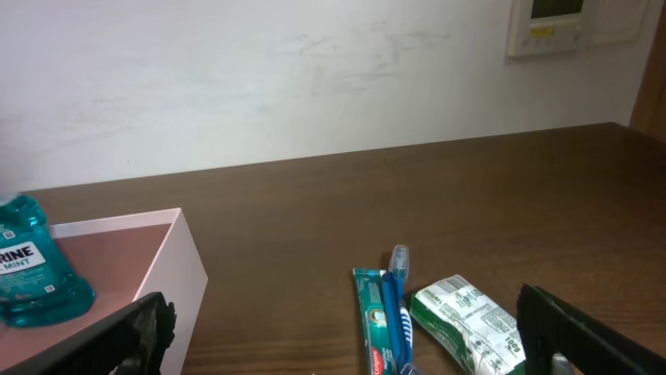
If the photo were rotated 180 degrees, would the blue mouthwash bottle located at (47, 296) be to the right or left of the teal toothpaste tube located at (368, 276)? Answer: Right.
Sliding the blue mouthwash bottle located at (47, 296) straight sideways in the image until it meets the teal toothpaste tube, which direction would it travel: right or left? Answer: Right.
